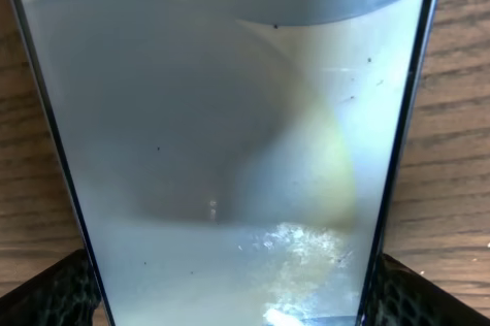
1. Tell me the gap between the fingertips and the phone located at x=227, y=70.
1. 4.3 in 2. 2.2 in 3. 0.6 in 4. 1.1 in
2.
